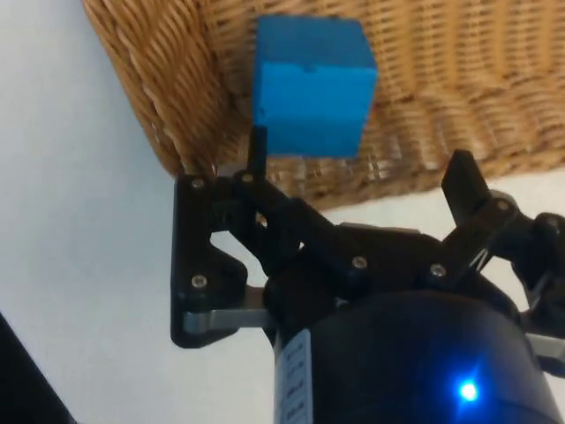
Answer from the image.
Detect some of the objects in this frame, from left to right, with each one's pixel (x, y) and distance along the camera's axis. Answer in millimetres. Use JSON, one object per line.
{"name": "blue cube", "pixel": [315, 79], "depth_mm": 230}
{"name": "brown wicker basket", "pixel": [486, 78], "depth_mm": 296}

